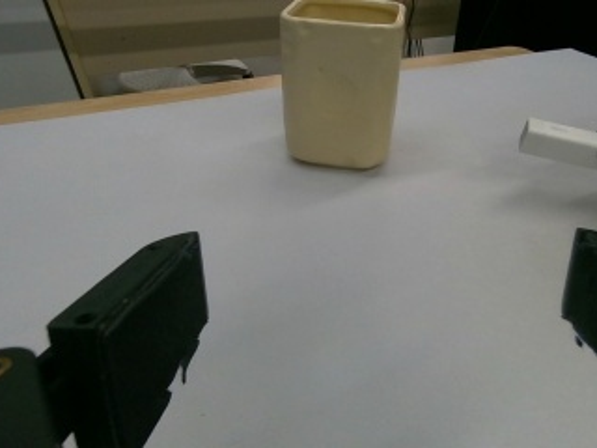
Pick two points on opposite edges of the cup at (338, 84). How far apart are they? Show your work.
Physical span ≈ 8.0 cm
Edges: (282, 84), (396, 84)
Span in the image = 396 - 282 = 114 px
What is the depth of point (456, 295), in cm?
22.9
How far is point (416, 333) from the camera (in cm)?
20.8
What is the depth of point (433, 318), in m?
0.22
